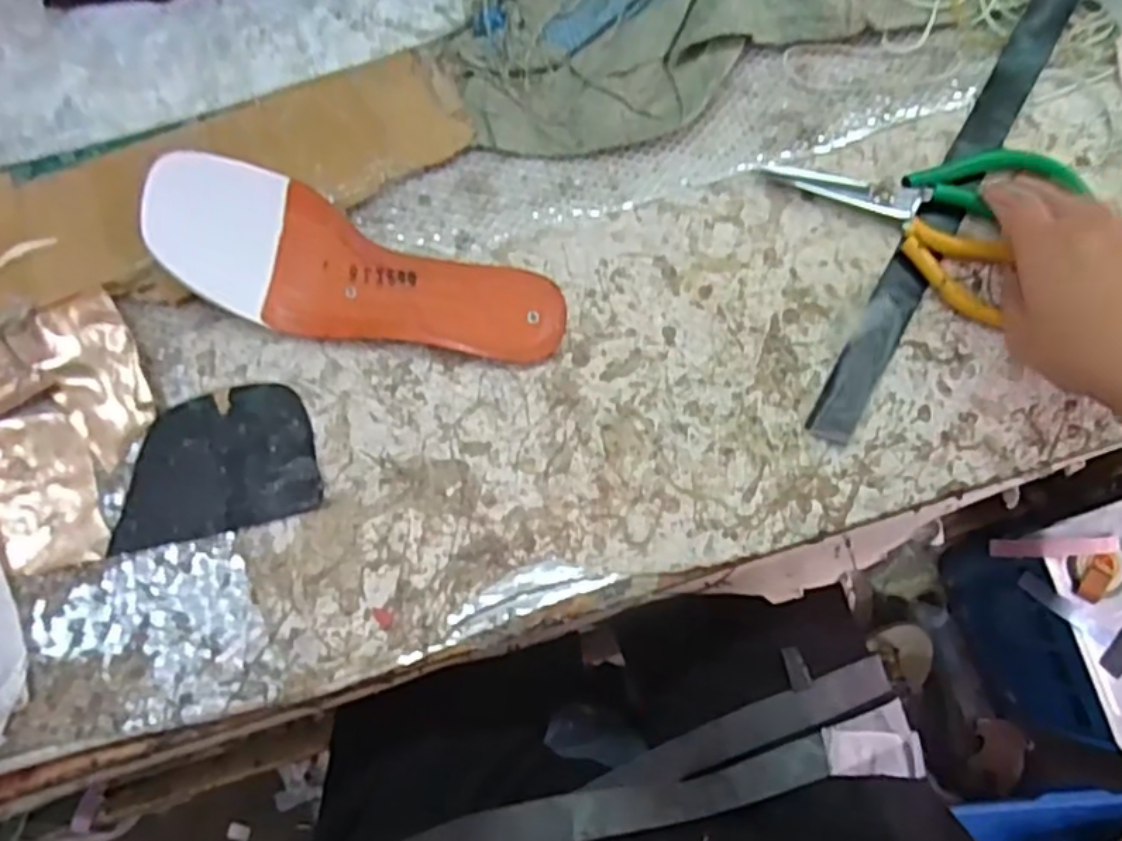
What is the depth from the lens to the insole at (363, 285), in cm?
43.2
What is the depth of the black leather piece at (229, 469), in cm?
42.8
